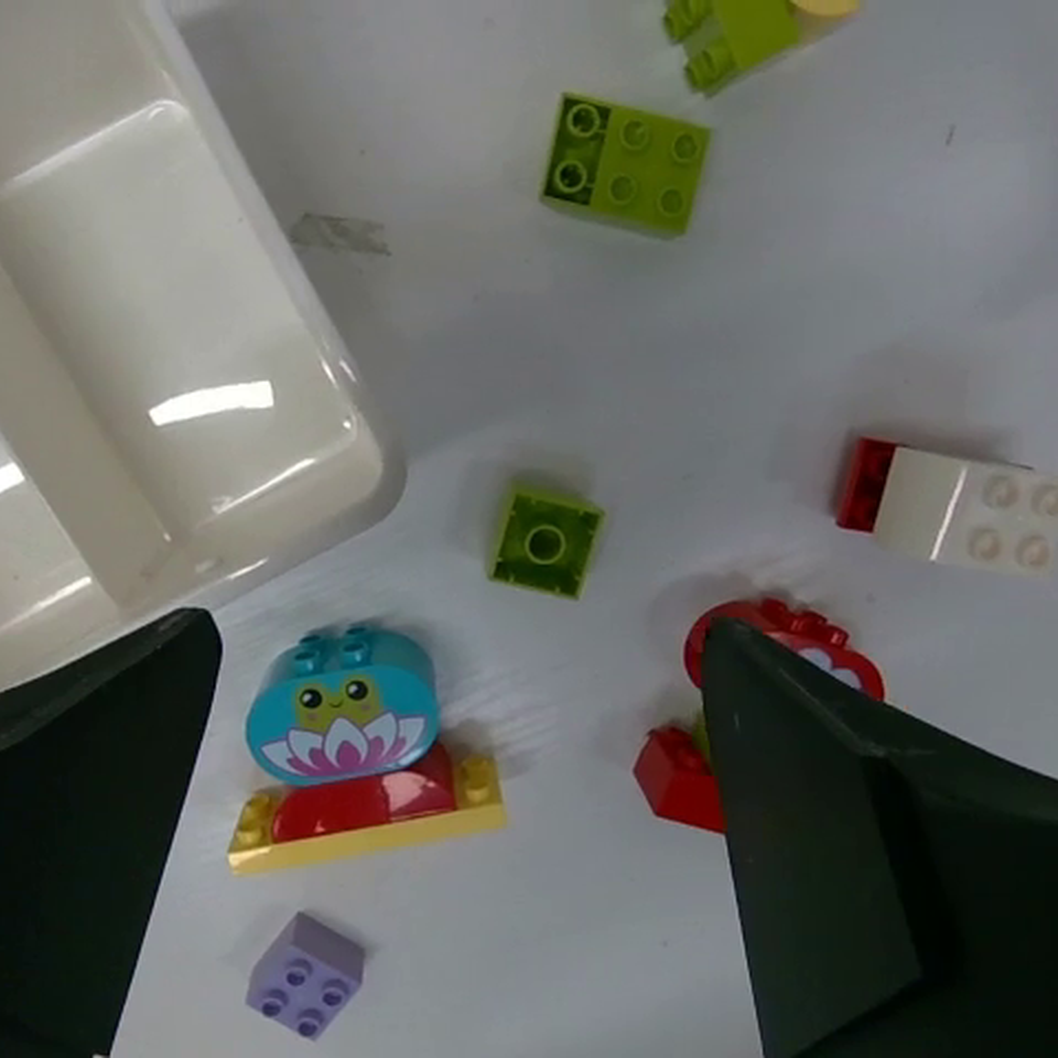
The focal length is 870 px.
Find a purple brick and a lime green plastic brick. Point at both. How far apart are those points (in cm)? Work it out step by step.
Purple brick: at (307, 979), depth ≈ 31.5 cm
Lime green plastic brick: at (624, 164), depth ≈ 26.0 cm
Difference in the image plane ≈ 29.5 cm
Depth difference = 31.5 − 26.0 = 5.5 cm
Distance = √(difference in the image plane² + depth difference²) = √(29.5² + 5.5²) = 30.0 cm
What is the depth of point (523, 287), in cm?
28.6
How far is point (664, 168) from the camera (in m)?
0.261
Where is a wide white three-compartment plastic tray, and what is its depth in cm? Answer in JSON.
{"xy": [71, 402], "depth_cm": 27.1}
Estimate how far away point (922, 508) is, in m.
0.262
